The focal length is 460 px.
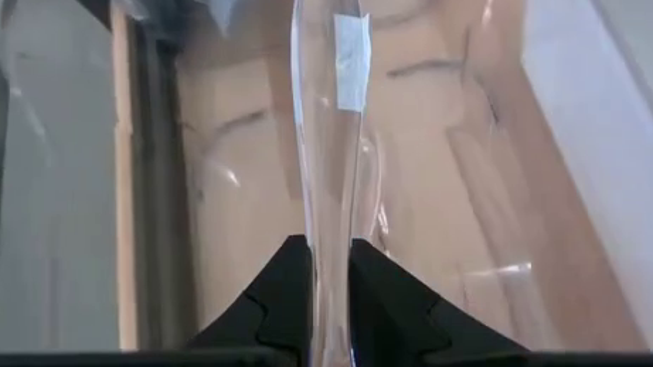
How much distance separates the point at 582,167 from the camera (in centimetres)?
18.1

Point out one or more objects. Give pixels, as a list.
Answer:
- clear-handled utensil (327, 104)
- clear handle (323, 274)

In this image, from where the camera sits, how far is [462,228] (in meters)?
0.187

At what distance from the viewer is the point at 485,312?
0.176 metres

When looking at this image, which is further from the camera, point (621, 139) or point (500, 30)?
point (500, 30)

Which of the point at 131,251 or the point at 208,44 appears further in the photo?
the point at 208,44

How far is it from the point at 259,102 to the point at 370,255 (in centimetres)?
14.9

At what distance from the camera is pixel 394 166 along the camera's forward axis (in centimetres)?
20.1

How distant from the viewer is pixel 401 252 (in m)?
0.189

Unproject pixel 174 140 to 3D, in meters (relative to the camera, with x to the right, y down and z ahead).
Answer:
(-0.078, -0.022, 0.228)

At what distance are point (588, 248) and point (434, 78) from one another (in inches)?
3.63

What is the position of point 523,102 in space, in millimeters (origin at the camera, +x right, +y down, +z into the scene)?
(81, -34, 198)

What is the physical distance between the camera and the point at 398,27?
0.737 feet

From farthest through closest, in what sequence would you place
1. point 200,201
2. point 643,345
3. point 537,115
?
point 200,201, point 537,115, point 643,345

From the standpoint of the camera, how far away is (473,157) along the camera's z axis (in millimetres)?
194

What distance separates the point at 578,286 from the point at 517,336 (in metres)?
0.028

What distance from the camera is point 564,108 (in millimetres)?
189

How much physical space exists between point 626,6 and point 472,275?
0.412 ft
